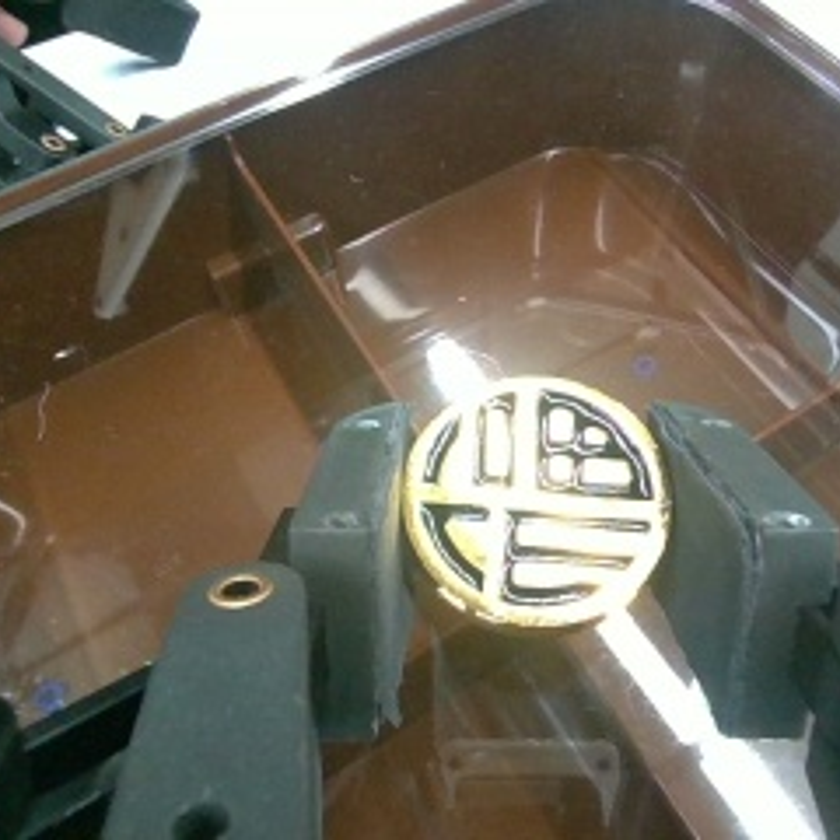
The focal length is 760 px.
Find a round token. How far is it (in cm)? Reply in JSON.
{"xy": [533, 509], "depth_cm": 9.2}
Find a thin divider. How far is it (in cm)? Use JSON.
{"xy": [306, 285], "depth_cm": 17.3}
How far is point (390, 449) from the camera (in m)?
0.092
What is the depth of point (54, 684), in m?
0.166
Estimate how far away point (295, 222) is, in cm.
20.3
